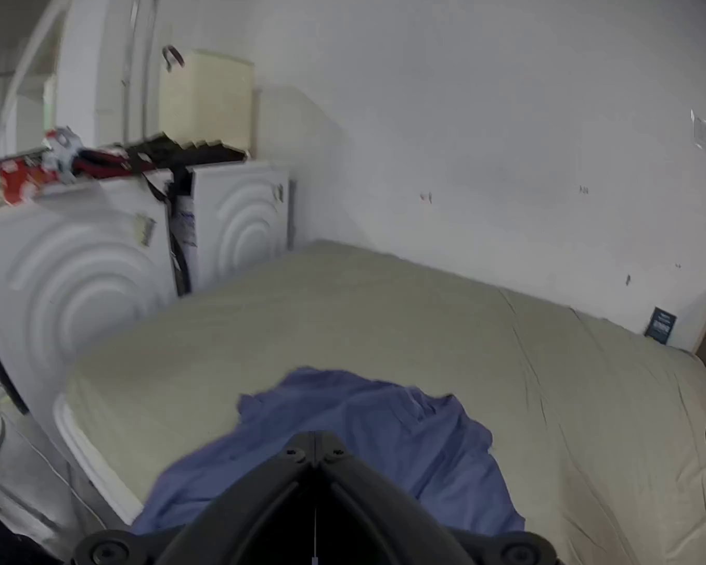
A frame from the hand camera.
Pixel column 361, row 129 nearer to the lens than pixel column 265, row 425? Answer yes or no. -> no
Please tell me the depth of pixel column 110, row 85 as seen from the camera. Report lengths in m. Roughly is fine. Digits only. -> 0.98
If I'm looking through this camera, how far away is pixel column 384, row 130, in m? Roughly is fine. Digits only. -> 1.13
